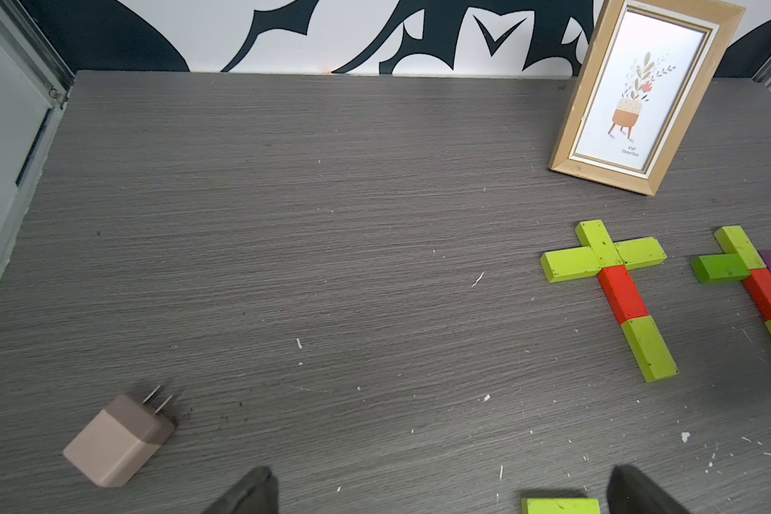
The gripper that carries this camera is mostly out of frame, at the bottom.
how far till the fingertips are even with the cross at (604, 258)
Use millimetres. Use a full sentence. In the gripper's forward direction, the gap from the tips to the cross at (604, 258) measures 297 millimetres.
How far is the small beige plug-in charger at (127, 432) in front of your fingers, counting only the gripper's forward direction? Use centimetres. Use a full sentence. Along where the gripper points, the separation between its tips and the small beige plug-in charger at (127, 432) is 11.4 centimetres.
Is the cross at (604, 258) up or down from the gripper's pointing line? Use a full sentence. To aim directly at the cross at (604, 258), the end effector must shift, in its own frame, down.
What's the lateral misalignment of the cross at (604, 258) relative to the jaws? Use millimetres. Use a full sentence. The off-center distance of the cross at (604, 258) from the gripper centerline is 187 millimetres to the right.
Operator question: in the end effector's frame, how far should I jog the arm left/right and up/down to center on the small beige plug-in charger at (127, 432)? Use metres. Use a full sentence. In the gripper frame, pointing the fingers straight at the small beige plug-in charger at (127, 432) calls for a shift of 0.219 metres to the left and 0.104 metres down.
